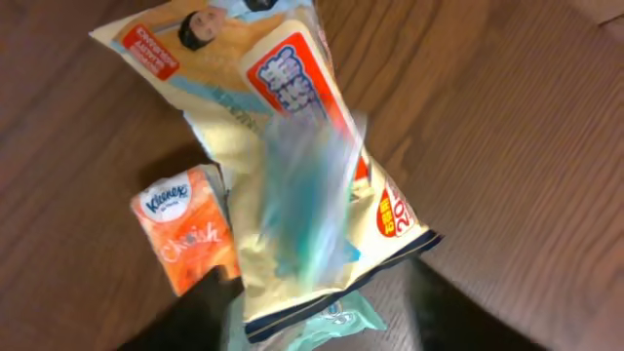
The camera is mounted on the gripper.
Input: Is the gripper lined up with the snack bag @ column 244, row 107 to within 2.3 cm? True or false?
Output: false
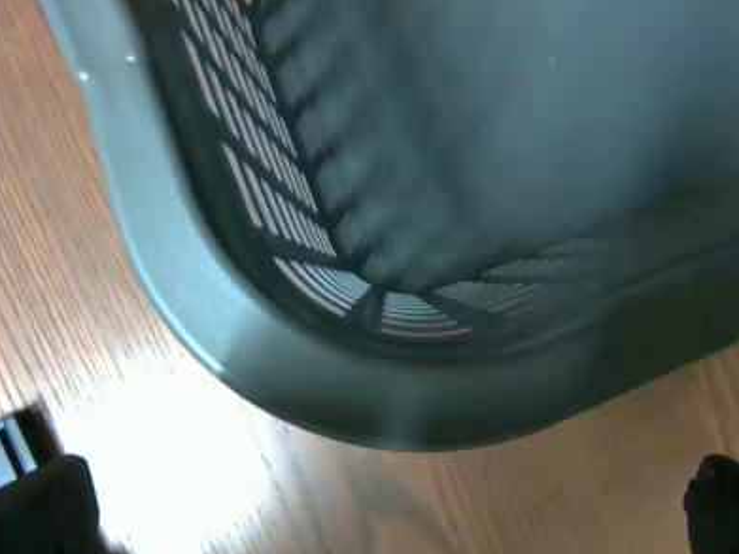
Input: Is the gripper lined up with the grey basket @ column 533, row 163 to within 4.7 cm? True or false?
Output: false
